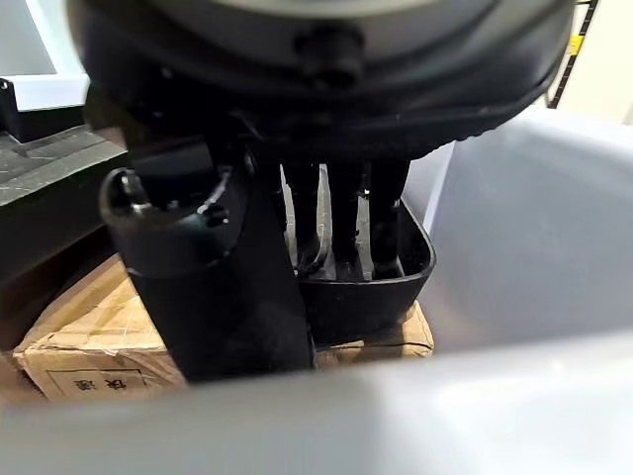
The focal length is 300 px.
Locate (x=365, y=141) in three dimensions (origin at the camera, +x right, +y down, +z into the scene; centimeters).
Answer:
(0.8, -1.8, 4.9)

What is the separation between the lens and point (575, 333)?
0.07m

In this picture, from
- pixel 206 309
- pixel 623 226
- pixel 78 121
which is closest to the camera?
pixel 206 309

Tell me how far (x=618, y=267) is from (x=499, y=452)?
0.229 ft

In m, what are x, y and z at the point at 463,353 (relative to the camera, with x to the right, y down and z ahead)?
(0.034, 0.025, 0.069)

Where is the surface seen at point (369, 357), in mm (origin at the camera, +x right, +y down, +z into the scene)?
(19, 38, 103)

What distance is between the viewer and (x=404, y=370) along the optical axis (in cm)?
6.2

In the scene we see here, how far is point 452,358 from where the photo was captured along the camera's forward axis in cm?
6.6

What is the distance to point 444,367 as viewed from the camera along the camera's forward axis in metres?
0.06

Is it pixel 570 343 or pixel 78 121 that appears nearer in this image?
pixel 570 343

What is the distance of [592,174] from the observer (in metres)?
0.09

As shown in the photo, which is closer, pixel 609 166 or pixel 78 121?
pixel 609 166

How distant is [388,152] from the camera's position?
2.06 inches

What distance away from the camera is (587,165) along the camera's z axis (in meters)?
0.09

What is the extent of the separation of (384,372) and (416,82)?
0.173 ft

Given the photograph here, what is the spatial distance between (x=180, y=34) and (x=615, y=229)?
0.12m

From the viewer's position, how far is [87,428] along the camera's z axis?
5.3cm

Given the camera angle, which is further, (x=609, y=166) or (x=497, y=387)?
(x=609, y=166)

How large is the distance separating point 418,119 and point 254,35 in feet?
0.09

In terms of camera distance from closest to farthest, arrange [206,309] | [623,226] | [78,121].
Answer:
[206,309] < [623,226] < [78,121]

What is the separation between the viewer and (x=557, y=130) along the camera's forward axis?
9.5 cm

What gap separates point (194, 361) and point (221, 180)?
0.109ft
